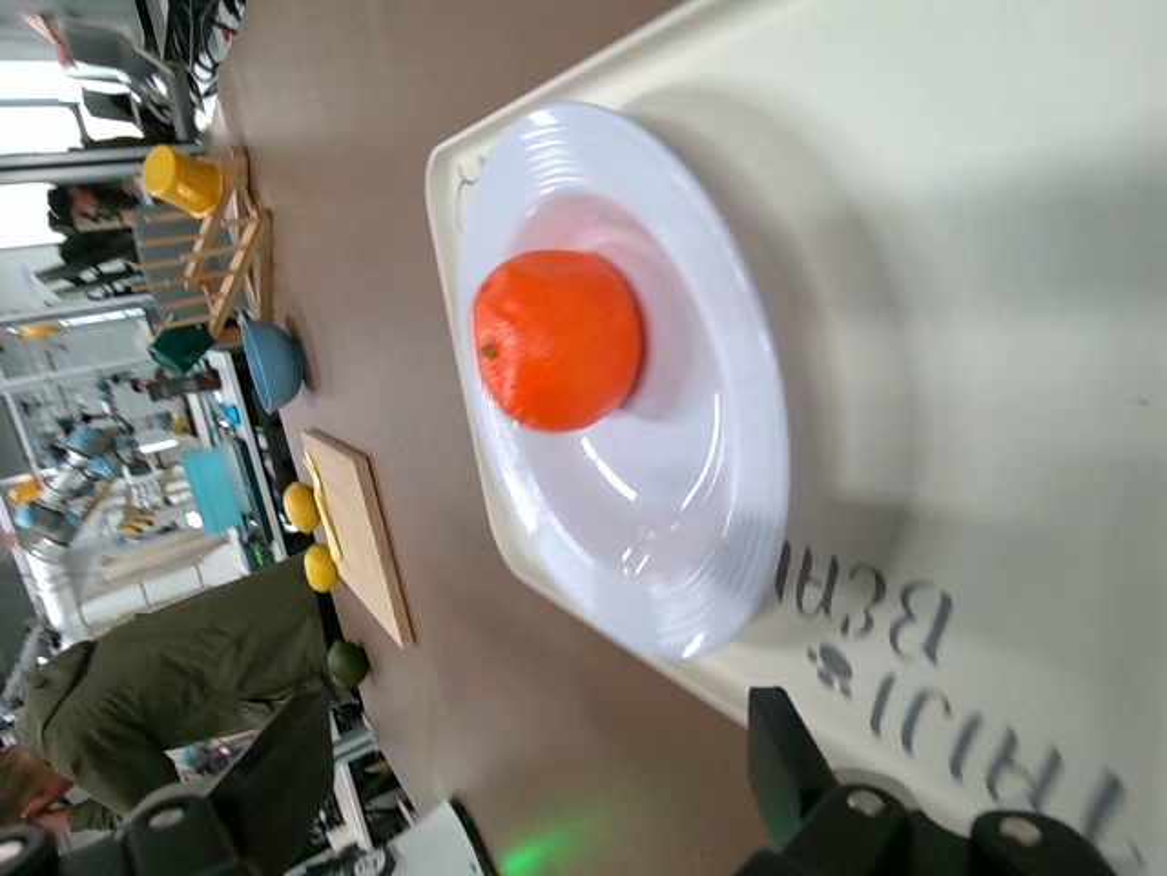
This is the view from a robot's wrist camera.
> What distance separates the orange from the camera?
27.1 centimeters
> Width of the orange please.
6.9 centimeters
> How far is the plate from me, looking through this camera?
29.7 centimeters
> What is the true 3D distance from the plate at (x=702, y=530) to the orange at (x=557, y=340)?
10.0 centimeters
